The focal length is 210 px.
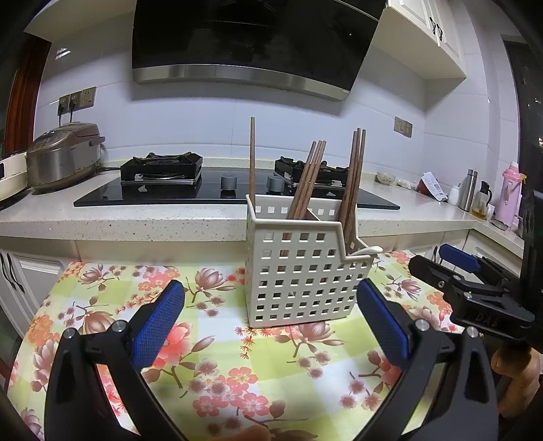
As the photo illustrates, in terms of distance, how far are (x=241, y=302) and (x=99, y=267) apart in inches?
10.85

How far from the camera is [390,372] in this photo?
168mm

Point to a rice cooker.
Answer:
[64,156]

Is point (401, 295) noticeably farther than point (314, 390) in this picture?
Yes

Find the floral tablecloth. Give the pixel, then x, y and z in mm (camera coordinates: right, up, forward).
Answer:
(238,366), at (-35, -152, 182)

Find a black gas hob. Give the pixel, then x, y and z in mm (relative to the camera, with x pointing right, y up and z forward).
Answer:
(204, 190), at (-143, 71, 428)

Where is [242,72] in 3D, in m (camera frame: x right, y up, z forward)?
(-0.107, 0.572, 0.634)

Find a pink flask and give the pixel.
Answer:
(509, 193)

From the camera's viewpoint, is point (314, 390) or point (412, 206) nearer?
point (314, 390)

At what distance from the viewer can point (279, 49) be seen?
22.56 inches

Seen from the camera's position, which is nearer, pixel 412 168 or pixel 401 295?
pixel 401 295

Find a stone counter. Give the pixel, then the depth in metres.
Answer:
[136,217], 0.274 metres

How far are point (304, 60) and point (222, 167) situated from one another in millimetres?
541

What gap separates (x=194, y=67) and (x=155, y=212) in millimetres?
627

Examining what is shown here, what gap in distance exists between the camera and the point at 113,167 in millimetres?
672

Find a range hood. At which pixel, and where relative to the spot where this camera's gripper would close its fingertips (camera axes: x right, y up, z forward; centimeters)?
(251,44), offset (-6.9, 67.7, 41.3)

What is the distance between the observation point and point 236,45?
53.7 centimetres

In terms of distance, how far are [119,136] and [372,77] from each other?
128.7 centimetres

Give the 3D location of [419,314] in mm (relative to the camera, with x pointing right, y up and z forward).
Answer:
(249, -152, 259)

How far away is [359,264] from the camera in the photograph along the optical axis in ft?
0.730

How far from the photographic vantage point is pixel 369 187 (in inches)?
31.26

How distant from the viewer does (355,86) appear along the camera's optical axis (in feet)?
2.751

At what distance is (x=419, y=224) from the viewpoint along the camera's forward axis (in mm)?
439
